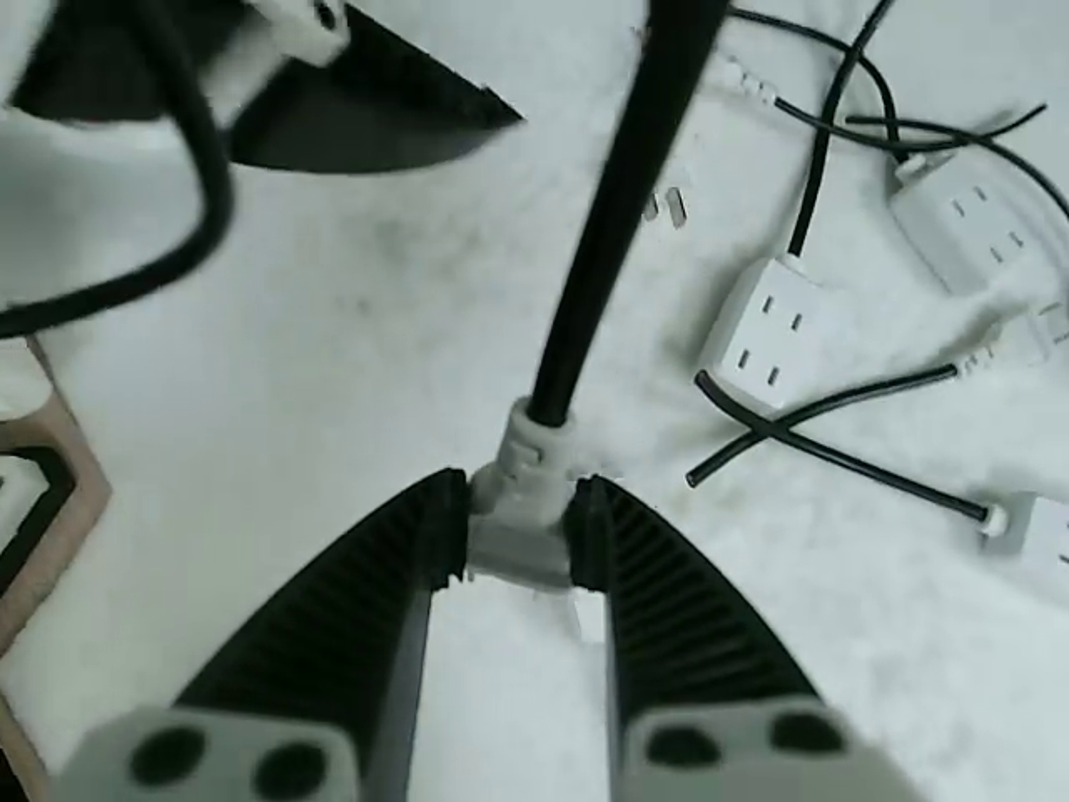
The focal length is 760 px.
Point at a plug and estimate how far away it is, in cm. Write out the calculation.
Location: (762, 346)
Endpoints: (739, 398), (802, 272)
Span in pixels = sqrt((802 - 739)^2 + (398 - 272)^2) = 141 px
Actual span ≈ 5.1 cm
Distance from the camera = focal length * actual span / span in pixels = 760 * 5.1 / 141 = 27.5 cm
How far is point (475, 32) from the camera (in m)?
0.300
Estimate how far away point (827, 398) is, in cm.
27.4
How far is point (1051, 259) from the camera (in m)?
0.305
